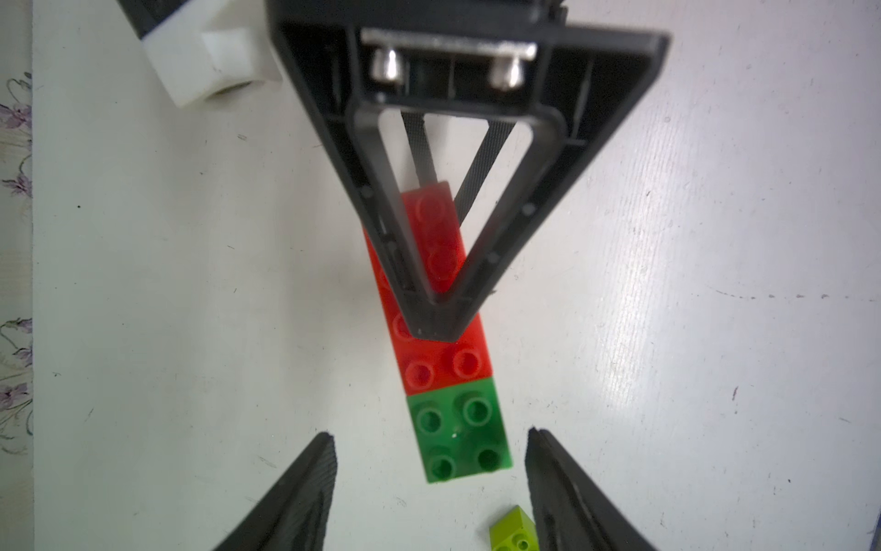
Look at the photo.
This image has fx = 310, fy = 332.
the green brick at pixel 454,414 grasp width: 30 millimeters.
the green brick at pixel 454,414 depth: 107 millimeters.
